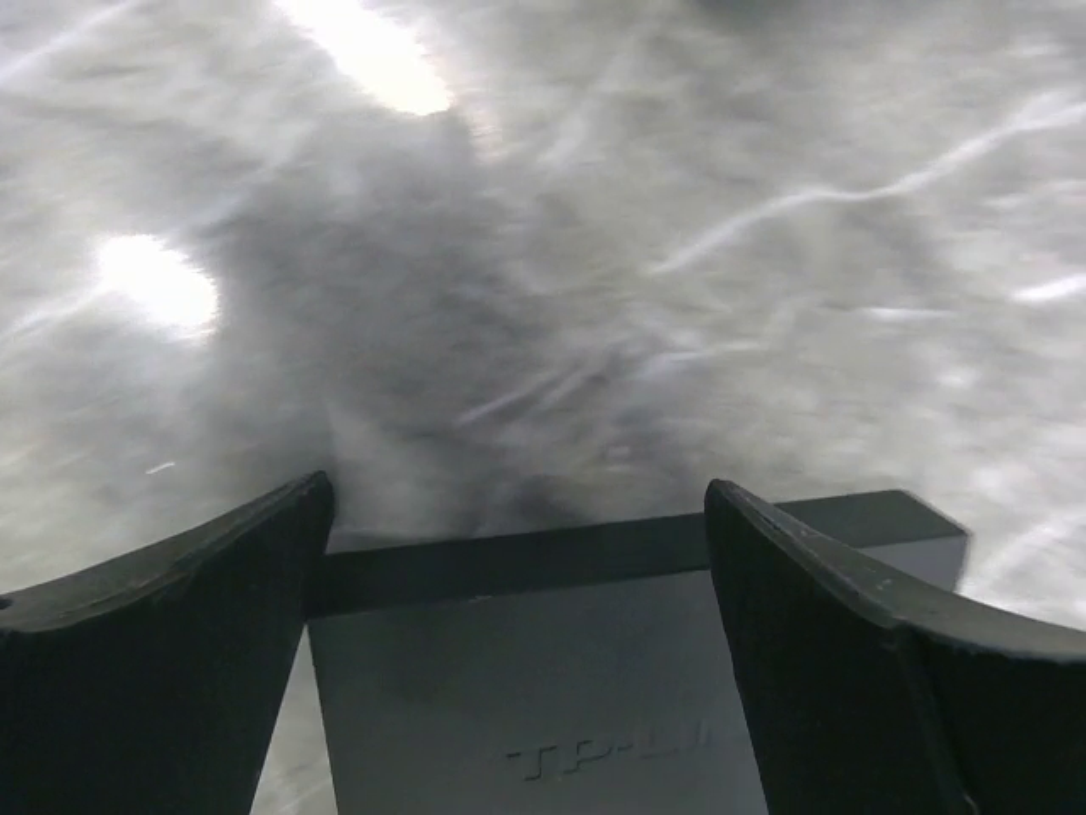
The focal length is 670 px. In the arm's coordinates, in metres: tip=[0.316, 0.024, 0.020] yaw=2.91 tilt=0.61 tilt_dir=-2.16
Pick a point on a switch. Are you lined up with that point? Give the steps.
Switch: at (543, 696)
Spot straight below the gripper: (505, 471)
Gap right in the image ~ 0.005 m
Gap up in the image ~ -0.048 m
Image right, in the arm's axes = (cos(yaw), sin(yaw)) = (cos(2.91), sin(2.91)) = (-0.973, 0.230)
Image up, in the arm's axes = (-sin(yaw), cos(yaw)) = (-0.230, -0.973)
Move = gap right * image right + gap up * image up = 0.005 * (-0.973, 0.230) + (-0.048) * (-0.230, -0.973) = (0.006, 0.048) m
Goal = tip + move = (0.316, 0.024) + (0.006, 0.048) = (0.322, 0.072) m
Distance to move = sqrt(0.006**2 + 0.048**2) = 0.048 m
Lined up (within 0.02 m)? 0.048 >= 0.02, so no
